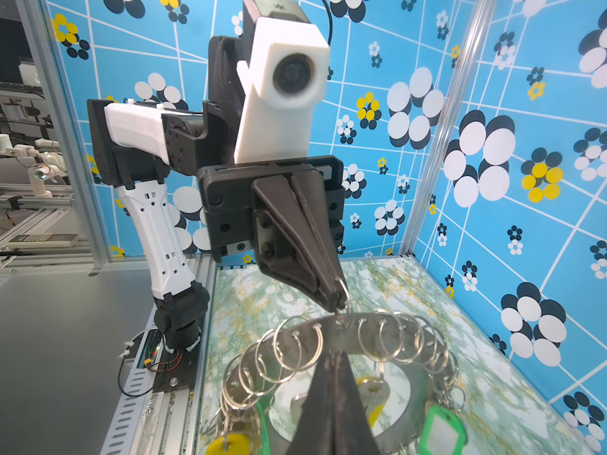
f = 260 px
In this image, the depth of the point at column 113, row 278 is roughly 72.4 cm.
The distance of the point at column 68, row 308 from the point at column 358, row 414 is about 79.7 cm.
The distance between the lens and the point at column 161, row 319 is 51.4 cm.
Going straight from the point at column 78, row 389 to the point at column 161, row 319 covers 16.4 cm.
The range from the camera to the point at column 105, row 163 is 43.0 cm.
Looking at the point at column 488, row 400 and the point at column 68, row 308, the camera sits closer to the point at column 488, row 400.
